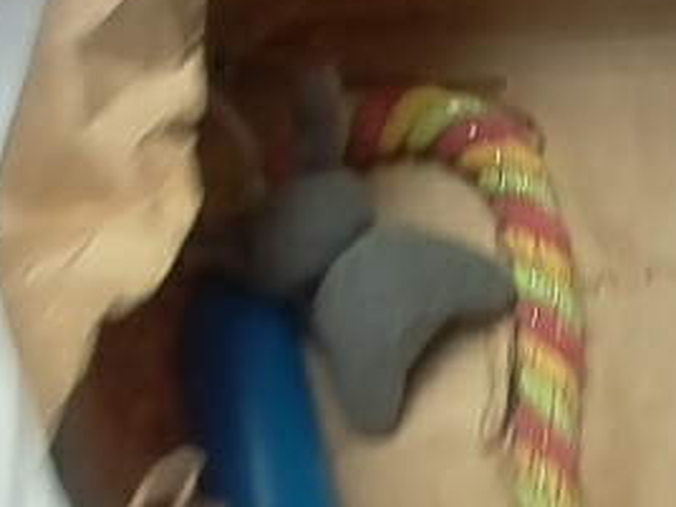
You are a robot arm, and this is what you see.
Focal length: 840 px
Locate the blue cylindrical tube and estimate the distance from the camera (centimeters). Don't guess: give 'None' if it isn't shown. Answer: (268, 427), 20.8 centimeters
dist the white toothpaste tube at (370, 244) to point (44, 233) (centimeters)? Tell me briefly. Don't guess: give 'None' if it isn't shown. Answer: None
